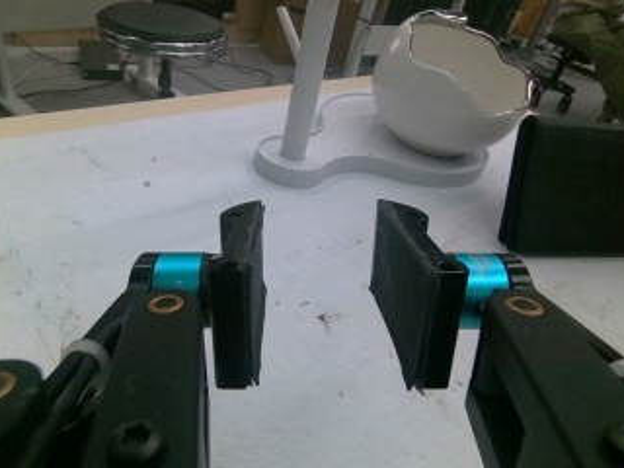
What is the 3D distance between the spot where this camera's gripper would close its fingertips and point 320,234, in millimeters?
173

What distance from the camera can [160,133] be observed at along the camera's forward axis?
34.5 cm

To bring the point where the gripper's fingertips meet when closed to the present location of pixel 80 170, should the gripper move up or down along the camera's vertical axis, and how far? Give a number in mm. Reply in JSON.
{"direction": "up", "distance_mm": 52}

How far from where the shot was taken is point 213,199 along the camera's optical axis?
0.956ft

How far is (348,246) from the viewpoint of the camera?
0.283 meters

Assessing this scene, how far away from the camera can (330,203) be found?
1.047 ft

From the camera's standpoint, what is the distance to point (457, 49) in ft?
1.331

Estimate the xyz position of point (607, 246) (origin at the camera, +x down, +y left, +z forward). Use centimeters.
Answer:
(1.0, -22.6, 33.9)

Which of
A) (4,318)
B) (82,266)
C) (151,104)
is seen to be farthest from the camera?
(151,104)

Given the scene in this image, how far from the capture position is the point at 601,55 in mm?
2634

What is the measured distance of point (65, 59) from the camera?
77.27 inches

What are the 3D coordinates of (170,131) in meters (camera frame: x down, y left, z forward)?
(-0.087, 0.121, 0.353)

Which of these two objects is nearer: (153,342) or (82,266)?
(153,342)

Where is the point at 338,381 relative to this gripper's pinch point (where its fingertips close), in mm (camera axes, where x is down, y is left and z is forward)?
(62, -10, 87)

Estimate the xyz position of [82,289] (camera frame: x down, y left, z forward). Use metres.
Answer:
(0.028, 0.116, 0.207)

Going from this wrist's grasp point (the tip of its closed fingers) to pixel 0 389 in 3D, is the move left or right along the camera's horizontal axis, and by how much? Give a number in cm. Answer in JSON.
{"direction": "left", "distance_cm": 4.1}

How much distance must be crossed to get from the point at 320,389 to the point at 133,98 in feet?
6.245

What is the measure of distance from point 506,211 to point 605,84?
299.7cm

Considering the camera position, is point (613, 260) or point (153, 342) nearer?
point (153, 342)

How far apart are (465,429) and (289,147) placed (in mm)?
221

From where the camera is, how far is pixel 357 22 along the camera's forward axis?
2261 millimetres

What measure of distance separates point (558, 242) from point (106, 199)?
12.67 inches

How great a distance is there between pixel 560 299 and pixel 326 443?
7.84 inches

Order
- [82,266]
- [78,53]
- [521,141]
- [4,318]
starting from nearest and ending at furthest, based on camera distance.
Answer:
1. [4,318]
2. [82,266]
3. [521,141]
4. [78,53]

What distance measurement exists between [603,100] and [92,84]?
3.268 meters

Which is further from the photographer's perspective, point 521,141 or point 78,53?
point 78,53

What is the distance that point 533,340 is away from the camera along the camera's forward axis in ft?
0.213
